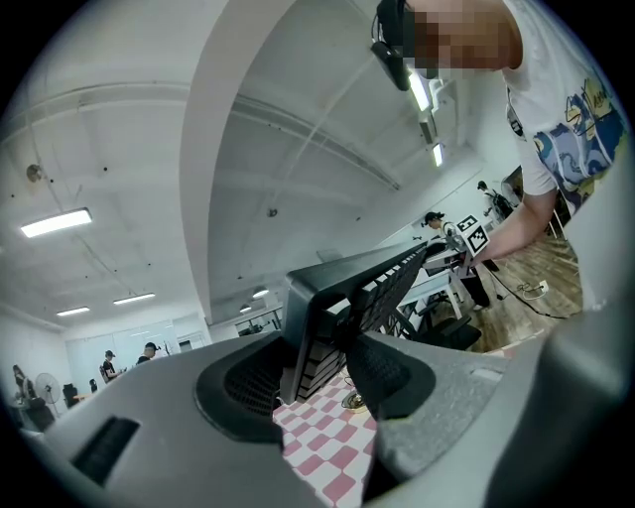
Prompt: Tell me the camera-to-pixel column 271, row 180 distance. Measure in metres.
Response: 2.64

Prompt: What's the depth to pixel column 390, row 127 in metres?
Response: 2.47

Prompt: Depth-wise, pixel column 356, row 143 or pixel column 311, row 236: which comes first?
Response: pixel column 356, row 143

